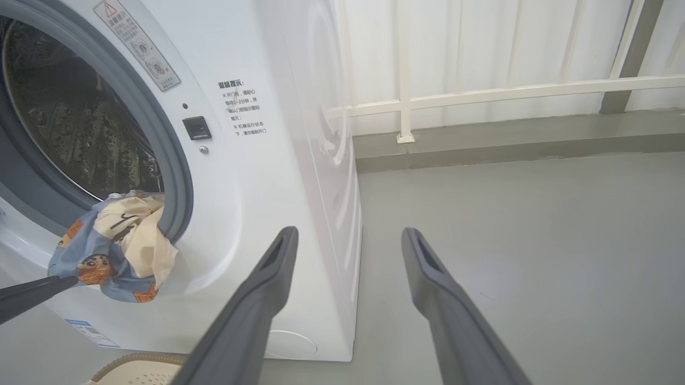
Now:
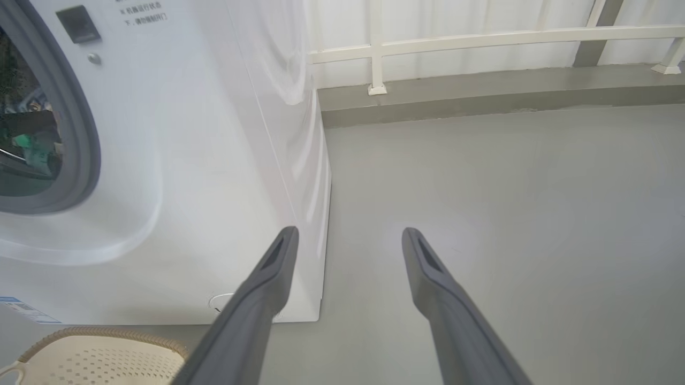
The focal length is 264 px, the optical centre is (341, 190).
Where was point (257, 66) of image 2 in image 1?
[316, 148]
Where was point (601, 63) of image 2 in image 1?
[629, 109]
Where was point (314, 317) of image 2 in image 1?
[348, 358]
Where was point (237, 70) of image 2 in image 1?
[306, 158]
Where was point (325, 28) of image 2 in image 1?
[358, 86]
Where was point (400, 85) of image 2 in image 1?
[427, 133]
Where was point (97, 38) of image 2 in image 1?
[209, 137]
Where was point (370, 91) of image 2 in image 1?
[399, 139]
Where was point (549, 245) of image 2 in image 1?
[579, 297]
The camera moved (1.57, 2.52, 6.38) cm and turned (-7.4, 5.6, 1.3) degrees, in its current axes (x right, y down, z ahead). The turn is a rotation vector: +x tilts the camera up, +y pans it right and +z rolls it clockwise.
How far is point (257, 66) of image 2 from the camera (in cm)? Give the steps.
Match in image 1: (316, 148)
Lens distortion: small
Without the rotation = (316, 148) rotated by (7.4, -5.6, -1.3) degrees = (287, 112)
Disparity in y = 112 - 66 = 46 px
Pixels from centre = 112 - 190 = -78 px
Depth = (focal length · move down - pixels from centre · move ahead) / disparity = (264 · 2.52 - (-78) · 6.38) / 46 = (665.28 - (-497.64)) / 46 = 1162.92 / 46 = 25.3 cm
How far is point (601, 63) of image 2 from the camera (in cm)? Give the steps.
Match in image 1: (629, 109)
Lens distortion: too large to triangulate
Estimated depth ≈ 100.4 cm
